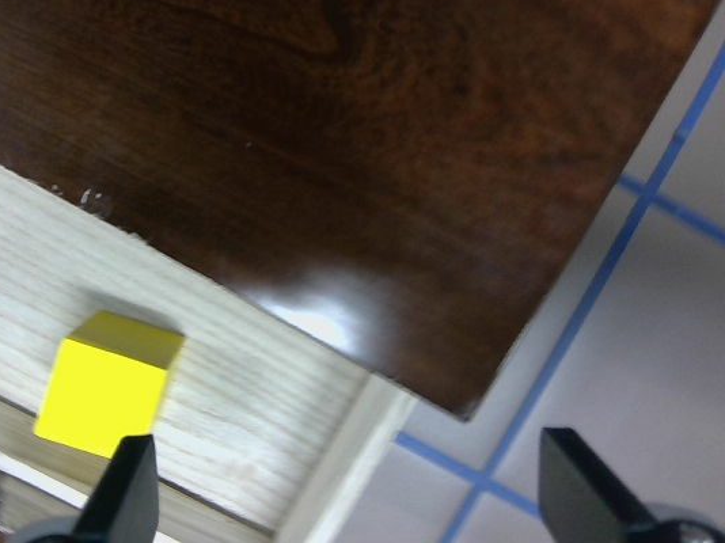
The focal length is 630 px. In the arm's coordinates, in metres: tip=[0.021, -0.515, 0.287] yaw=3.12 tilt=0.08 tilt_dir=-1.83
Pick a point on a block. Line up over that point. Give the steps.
Block: at (114, 363)
Going straight down, the gripper lands at: (324, 357)
Offset right in the picture: about -0.095 m
Offset up in the picture: about -0.011 m
Picture right, in the arm's axes = (cos(yaw), sin(yaw)) = (cos(3.12), sin(3.12)) = (-1.000, 0.022)
Picture up, in the arm's axes = (-sin(yaw), cos(yaw)) = (-0.022, -1.000)
Move = offset right * picture right + offset up * picture up = -0.095 * (-1.000, 0.022) + (-0.011) * (-0.022, -1.000) = (0.095, 0.009) m
New position = tip + move = (0.021, -0.515) + (0.095, 0.009) = (0.116, -0.506) m
Distance to move = sqrt(0.095^2 + 0.009^2) = 0.095 m
Lined up to begin with (within 0.02 m)? 0.095 >= 0.02, so no
